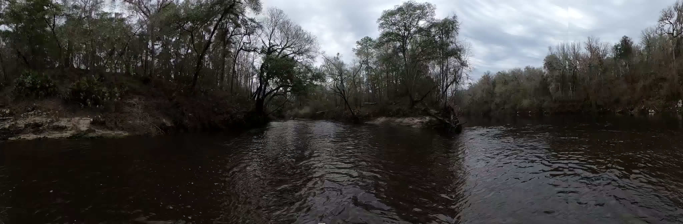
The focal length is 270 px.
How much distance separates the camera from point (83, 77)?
2008 cm

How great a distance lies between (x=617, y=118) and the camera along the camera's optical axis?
31.8 metres

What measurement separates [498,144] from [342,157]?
31.3 feet

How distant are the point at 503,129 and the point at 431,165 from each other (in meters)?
17.9

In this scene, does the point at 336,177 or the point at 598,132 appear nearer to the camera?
the point at 336,177

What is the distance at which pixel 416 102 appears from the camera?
33.2 meters

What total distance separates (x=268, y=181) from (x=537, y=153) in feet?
37.8

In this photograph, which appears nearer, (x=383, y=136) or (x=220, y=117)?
(x=383, y=136)

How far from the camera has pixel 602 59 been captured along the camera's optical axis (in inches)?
1864

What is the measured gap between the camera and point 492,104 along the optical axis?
63.3m

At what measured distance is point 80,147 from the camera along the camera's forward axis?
1238 centimetres

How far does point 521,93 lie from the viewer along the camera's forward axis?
5931 centimetres

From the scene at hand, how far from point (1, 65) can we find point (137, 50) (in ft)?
26.3

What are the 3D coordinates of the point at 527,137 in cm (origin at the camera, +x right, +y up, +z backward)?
(1244, -169, -1778)

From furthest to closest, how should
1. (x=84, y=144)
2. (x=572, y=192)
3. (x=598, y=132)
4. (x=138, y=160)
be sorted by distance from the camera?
1. (x=598, y=132)
2. (x=84, y=144)
3. (x=138, y=160)
4. (x=572, y=192)

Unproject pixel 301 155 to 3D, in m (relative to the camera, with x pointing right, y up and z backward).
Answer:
(-1.80, -1.99, -12.01)

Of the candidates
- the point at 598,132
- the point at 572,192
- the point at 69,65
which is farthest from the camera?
the point at 69,65

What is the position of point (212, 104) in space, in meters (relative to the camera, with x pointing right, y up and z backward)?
(-11.92, 0.65, -24.52)

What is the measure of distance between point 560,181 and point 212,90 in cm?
2718

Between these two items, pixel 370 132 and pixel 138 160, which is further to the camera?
pixel 370 132

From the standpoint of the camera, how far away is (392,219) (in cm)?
529

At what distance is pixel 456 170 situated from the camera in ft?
30.7

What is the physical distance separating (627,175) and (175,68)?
30.3 meters
